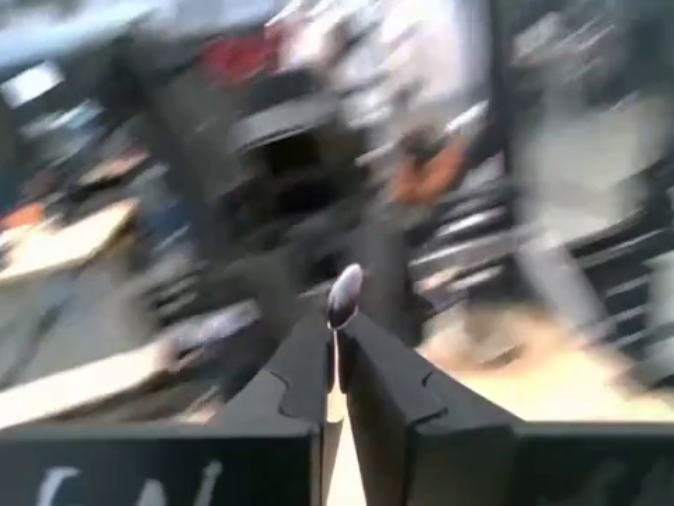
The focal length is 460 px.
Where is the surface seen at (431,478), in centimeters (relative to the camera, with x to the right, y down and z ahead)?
(1.1, 2.7, 5.5)

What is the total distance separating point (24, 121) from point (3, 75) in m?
0.358

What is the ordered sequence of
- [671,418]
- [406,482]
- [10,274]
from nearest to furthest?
[406,482], [671,418], [10,274]

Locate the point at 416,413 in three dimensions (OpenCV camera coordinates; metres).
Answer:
(0.011, 0.022, 0.062)

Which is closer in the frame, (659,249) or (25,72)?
(659,249)

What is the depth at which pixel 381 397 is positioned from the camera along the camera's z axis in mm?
72

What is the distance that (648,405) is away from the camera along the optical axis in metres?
0.424

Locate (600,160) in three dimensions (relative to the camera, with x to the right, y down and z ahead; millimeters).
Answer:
(1714, -603, 3134)

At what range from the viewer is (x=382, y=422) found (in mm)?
72

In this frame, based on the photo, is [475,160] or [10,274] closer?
[475,160]

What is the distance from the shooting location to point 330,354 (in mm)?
86

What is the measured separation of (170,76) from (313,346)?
358 mm

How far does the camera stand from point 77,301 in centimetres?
242.6

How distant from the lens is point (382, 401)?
0.072m

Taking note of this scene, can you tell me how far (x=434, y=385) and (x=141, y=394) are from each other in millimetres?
562

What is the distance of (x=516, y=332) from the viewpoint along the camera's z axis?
529mm

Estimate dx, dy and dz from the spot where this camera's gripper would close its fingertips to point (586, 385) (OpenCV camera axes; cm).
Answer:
(23.9, 10.8, 34.8)

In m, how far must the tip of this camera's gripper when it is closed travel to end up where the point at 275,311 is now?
0.095

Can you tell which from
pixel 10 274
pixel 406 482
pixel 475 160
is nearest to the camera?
pixel 406 482

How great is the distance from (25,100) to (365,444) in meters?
3.972

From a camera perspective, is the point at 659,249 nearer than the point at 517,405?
No

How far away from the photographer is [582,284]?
0.620 metres

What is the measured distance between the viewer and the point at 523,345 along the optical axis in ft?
1.738

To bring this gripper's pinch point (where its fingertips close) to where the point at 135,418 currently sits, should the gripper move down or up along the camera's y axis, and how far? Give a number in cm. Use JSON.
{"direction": "down", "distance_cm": 17.2}

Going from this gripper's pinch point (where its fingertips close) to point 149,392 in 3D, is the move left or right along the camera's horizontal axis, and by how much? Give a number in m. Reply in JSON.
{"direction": "left", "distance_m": 0.234}

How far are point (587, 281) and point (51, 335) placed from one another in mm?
2587

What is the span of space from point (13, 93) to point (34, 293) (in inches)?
60.79
